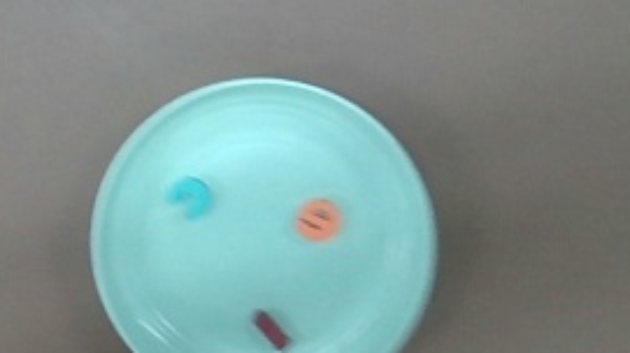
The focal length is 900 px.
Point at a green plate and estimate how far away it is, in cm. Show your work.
Position in the image: (215, 228)
Opposite edges: (91, 245), (435, 245)
Span in pixels = 435 - 91 = 344 px
True span ~ 19.9 cm
Depth = focal length * true span / span in pixels = 900 * 19.9 / 344 = 52.1 cm
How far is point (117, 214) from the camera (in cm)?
53.2
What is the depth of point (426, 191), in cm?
54.2
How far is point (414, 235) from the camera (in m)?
0.524
